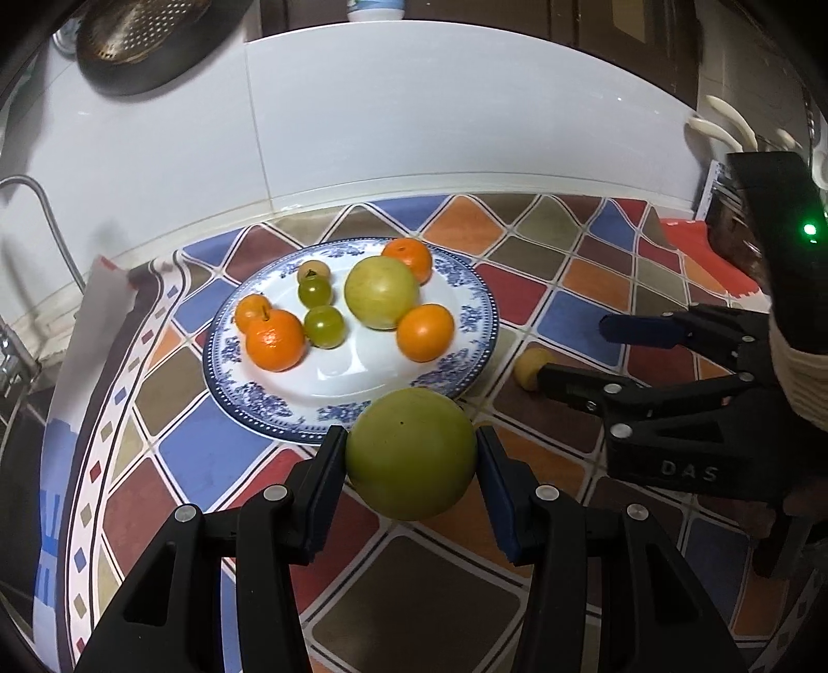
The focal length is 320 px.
Teleop here, how wide is the large green round fruit seen at (412,447) so I can set the jaws? (in centimeters) Roughly is fine.
4 cm
So how far away from us is the large green round fruit seen at (412,447) in this picture? (in centimeters) Roughly is fine.
Estimated at 9 cm.
